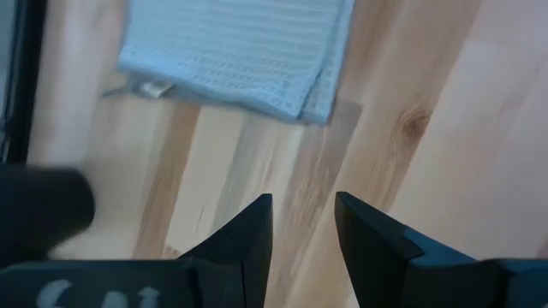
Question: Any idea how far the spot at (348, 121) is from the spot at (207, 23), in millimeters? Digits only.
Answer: 143

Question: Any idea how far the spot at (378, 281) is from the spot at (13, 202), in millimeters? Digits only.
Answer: 295

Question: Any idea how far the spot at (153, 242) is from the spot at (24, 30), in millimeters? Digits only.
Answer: 271

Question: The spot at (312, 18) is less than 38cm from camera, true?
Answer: yes

